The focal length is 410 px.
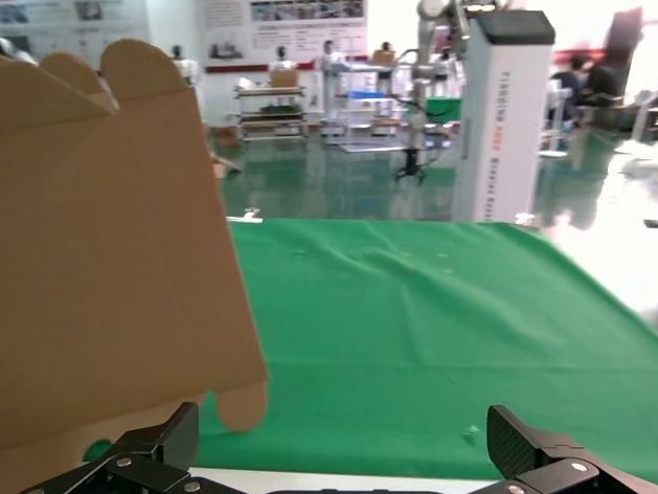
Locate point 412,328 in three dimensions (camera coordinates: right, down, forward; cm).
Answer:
(10.2, 9.9, 49.9)

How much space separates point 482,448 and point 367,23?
5555 mm

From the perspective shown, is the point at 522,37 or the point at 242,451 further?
the point at 522,37

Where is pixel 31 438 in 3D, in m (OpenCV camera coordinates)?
(-0.242, 0.156, 0.331)

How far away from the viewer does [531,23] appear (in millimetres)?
1611

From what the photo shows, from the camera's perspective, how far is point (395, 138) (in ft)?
15.812

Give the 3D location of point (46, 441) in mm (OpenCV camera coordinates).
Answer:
(-232, 159, 332)

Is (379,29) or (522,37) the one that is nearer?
(522,37)

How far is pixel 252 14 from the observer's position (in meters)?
5.064

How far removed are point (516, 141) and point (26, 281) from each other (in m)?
1.812

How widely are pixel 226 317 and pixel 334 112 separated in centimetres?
487.7

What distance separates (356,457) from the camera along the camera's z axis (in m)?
0.320

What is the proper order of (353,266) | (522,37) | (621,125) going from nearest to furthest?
(353,266) < (522,37) < (621,125)

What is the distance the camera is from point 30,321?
0.308 m

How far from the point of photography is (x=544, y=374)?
42.1cm

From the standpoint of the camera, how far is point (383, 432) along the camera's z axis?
345mm

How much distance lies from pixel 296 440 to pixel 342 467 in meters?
0.045

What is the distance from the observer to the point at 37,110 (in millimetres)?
265

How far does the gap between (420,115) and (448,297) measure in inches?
125.05

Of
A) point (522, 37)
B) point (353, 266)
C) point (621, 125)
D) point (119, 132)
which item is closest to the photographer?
point (119, 132)

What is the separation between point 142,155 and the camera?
289mm

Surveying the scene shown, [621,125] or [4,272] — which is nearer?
[4,272]

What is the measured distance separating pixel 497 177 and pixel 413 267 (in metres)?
1.323
